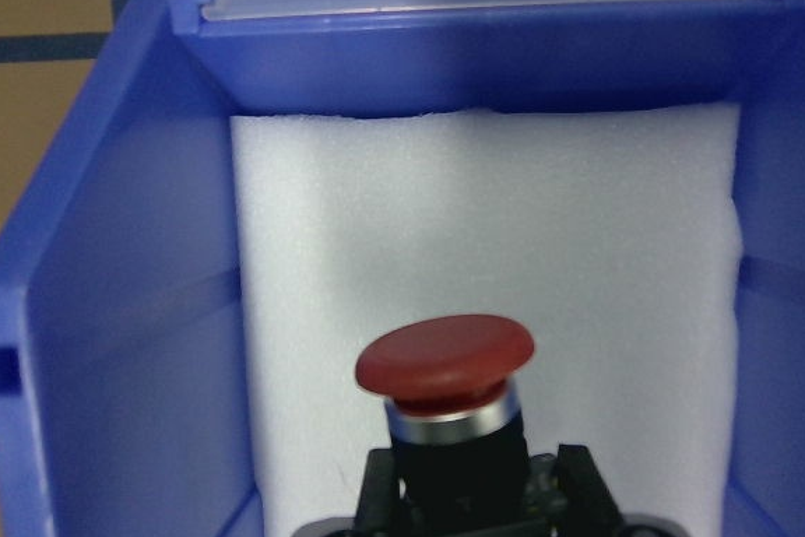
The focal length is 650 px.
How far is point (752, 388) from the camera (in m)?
0.21
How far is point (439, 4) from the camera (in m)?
0.18
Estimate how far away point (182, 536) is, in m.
0.18
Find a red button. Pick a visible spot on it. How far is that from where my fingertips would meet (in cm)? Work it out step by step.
Where the fingertips would meet: at (487, 485), depth ≈ 16.0 cm
Red button: at (440, 365), depth ≈ 14.0 cm
Ahead = object depth - fingertip depth = 14.0 - 16.0 = -2.0 cm
Right of the fingertips ≈ -1.2 cm
Down from the fingertips ≈ -3.3 cm
Straight-line distance = √(ahead² + right² + down²) = √((-2.0)² + (-1.2)² + (-3.3)²) = 4.0 cm
